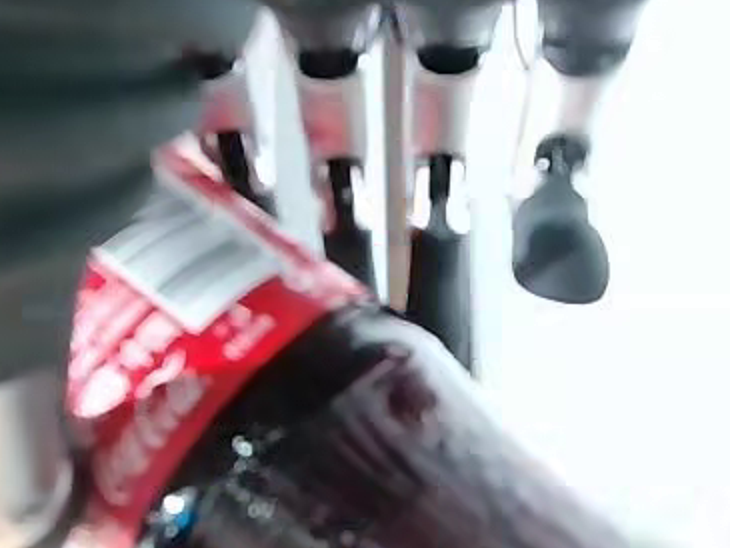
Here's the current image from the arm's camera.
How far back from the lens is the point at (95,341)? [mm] The point at (95,341) sits about 100 mm away.
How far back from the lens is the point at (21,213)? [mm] The point at (21,213) sits about 57 mm away.
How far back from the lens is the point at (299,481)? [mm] The point at (299,481) sits about 92 mm away.
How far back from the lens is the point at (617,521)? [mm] The point at (617,521) sits about 99 mm away.
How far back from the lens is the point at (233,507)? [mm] The point at (233,507) sits about 90 mm away.
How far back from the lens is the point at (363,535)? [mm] The point at (363,535) sits about 90 mm away.
